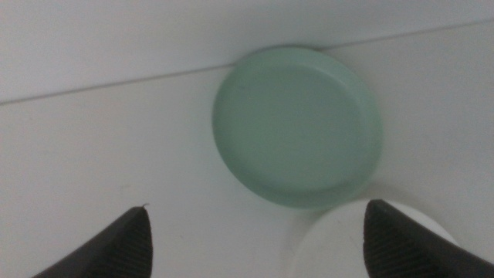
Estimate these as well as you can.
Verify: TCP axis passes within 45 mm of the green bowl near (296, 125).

nope

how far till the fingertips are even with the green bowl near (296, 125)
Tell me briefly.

The approach-axis offset between the TCP and the green bowl near (296, 125) is 0.297 m.

